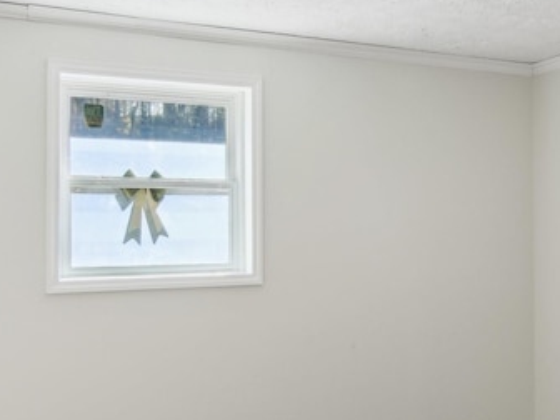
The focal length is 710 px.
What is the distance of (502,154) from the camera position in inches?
172

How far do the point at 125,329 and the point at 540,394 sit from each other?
2.61m

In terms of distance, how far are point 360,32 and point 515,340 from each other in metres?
2.15

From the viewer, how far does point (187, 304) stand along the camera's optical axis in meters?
3.63

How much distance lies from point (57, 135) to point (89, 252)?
0.60 m

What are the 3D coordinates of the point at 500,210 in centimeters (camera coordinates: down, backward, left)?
(1, -438, -138)

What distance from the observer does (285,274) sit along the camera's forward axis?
12.5 ft

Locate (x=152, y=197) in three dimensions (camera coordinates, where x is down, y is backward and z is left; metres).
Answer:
(-0.06, -3.73, 0.66)

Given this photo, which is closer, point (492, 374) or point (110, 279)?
point (110, 279)

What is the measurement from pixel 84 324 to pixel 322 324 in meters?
1.26

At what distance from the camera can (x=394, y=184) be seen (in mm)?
4099

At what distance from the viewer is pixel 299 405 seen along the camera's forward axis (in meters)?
3.83

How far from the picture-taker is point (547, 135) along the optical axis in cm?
436

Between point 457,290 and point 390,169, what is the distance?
2.81 ft

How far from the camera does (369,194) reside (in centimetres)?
403

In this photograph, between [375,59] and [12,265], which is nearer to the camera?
[12,265]

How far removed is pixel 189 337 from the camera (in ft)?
11.9

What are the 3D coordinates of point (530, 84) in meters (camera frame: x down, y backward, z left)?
(-0.80, -4.47, -1.60)

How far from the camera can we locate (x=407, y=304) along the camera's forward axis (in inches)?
162

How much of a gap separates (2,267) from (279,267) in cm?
137

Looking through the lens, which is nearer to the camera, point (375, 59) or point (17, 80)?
point (17, 80)
